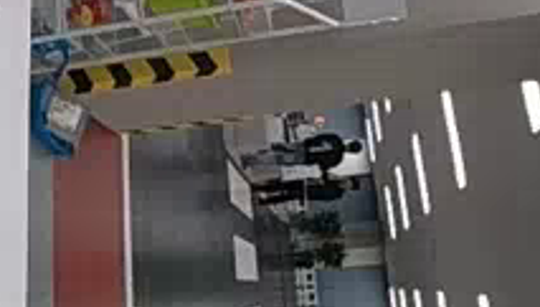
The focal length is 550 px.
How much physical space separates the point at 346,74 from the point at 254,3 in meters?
1.14

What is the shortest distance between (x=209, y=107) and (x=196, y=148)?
2.62m

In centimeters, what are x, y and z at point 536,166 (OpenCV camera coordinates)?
(200.6, 9.5, 441.7)

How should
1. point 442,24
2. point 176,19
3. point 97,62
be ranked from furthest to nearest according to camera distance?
point 442,24
point 97,62
point 176,19

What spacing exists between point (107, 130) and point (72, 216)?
2.466 ft

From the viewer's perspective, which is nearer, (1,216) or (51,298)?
(1,216)

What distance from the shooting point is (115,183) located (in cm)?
320.1

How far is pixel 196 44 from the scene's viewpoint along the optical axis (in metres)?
1.87

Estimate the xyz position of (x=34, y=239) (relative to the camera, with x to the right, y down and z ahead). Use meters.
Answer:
(-0.974, 0.356, 2.181)

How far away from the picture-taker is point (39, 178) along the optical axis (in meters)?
2.29

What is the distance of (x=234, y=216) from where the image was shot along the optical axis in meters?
7.17

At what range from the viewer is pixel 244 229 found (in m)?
7.98

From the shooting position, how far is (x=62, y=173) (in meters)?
2.51

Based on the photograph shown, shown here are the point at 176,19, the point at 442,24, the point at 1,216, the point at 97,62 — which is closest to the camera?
the point at 1,216

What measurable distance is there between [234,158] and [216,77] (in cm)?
518.9

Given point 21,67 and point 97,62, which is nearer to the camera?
point 21,67

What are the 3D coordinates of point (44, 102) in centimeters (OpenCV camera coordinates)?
(-90.8, -20.4, 212.5)

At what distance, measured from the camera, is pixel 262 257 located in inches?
354.38

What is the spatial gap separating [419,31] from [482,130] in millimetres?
3666

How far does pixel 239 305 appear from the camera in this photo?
6.78m

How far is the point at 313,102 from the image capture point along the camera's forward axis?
3.00 metres

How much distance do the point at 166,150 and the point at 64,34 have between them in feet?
9.15
